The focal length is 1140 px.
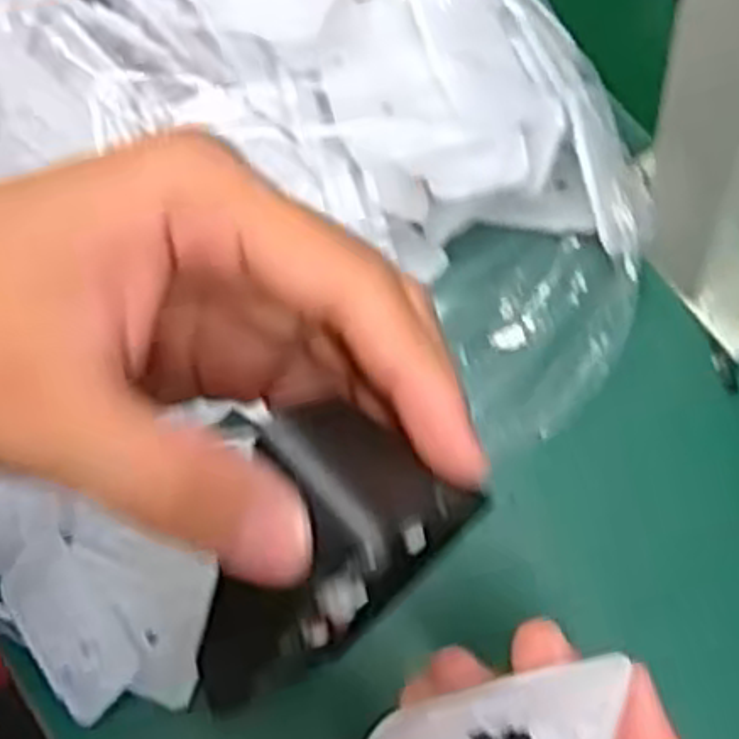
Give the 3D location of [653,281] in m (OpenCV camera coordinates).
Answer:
(0.120, -0.037, 0.471)

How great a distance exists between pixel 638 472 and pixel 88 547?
0.216 m

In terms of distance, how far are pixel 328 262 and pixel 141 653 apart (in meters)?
0.252

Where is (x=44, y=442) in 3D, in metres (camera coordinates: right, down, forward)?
(-0.059, 0.014, 0.217)

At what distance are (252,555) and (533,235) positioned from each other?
0.985ft

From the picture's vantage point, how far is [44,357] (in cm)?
22.4

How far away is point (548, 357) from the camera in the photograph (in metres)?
0.470

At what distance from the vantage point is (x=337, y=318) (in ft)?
0.754

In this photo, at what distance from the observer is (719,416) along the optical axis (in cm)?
45.1

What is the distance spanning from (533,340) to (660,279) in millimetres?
59

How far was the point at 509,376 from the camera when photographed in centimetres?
46.9

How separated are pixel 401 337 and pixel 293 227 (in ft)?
0.105

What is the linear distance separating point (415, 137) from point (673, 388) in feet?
0.477

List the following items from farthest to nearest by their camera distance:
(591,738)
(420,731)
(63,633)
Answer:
(63,633) > (420,731) > (591,738)

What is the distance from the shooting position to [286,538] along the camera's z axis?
0.697 ft

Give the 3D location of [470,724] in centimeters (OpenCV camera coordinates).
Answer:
(2.1, 7.4, 23.3)

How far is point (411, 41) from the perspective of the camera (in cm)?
45.2

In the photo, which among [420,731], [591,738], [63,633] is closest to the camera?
[591,738]

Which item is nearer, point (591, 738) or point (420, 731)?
point (591, 738)

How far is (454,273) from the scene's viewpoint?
1.589ft

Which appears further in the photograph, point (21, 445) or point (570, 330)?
point (570, 330)

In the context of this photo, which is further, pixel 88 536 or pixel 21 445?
pixel 88 536

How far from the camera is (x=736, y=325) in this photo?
18.22 inches
